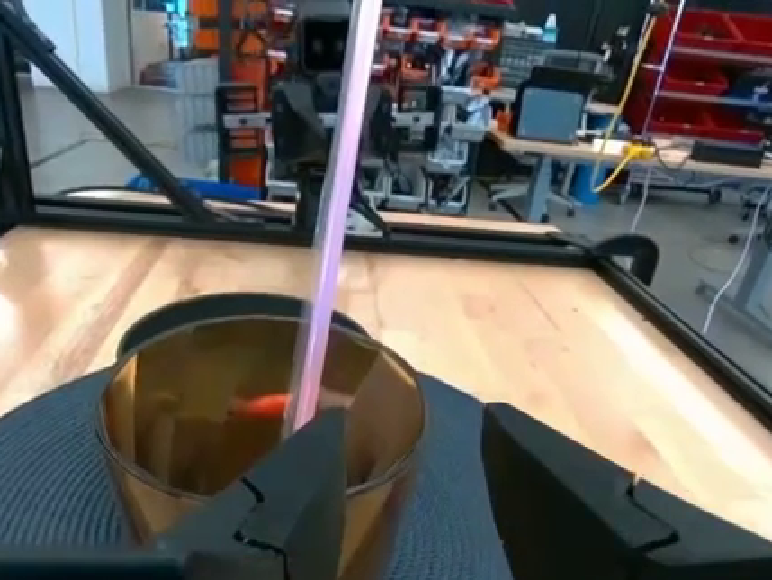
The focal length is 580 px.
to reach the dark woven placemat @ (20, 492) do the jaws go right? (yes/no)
No.
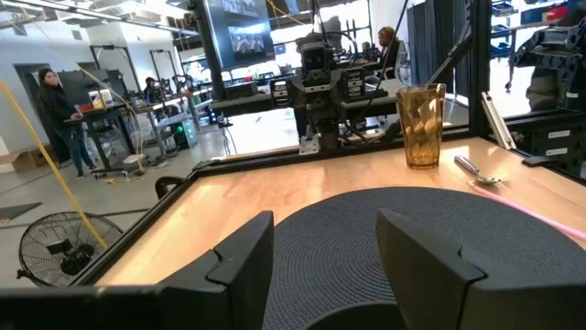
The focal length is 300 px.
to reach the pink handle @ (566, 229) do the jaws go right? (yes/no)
Yes.
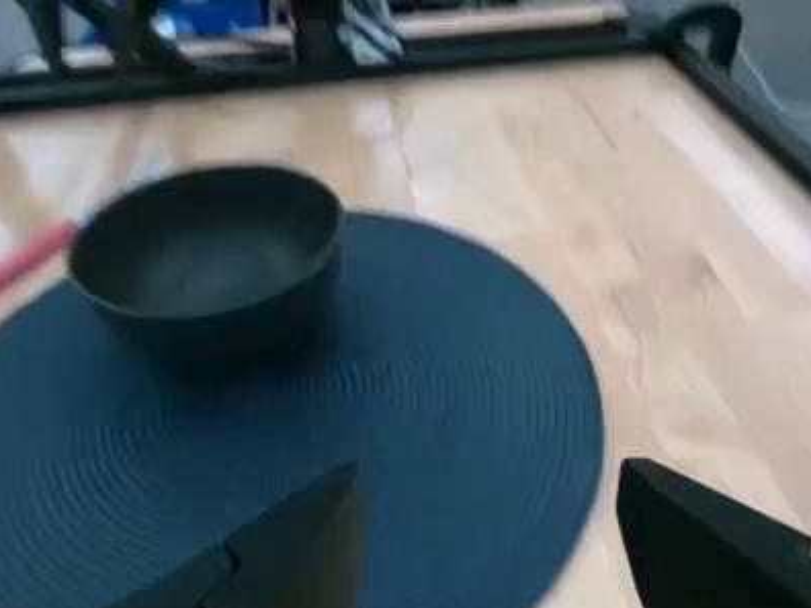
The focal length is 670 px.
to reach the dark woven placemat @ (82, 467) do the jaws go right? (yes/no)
No.
